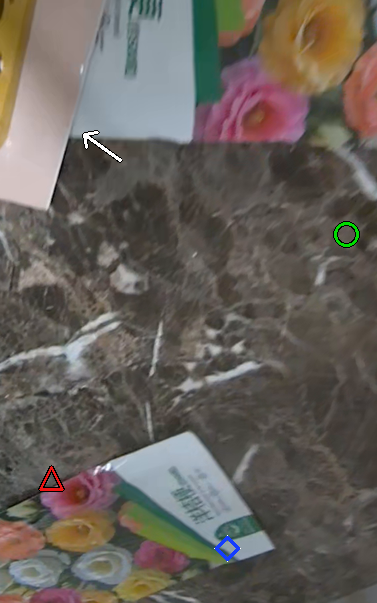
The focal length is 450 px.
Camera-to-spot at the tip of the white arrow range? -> I'd estimate 0.157 m.
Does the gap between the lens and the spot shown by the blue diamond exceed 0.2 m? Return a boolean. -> true
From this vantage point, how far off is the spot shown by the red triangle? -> Depth: 0.240 m.
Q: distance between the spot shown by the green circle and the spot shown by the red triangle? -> Roughly 0.185 m.
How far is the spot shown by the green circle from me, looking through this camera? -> The camera is 0.204 m from the spot shown by the green circle.
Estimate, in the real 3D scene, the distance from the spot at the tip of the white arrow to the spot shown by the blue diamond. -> That's roughly 0.260 m.
